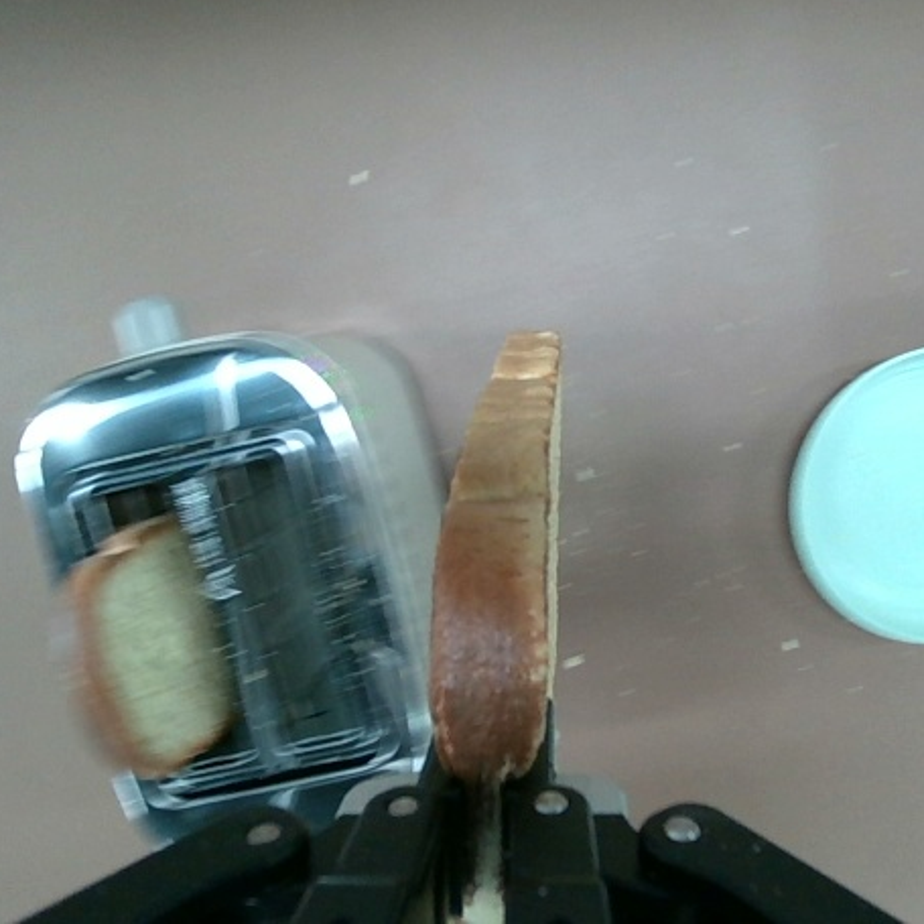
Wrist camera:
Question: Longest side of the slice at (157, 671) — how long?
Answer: About 4 inches.

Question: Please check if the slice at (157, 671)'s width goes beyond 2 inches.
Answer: Yes.

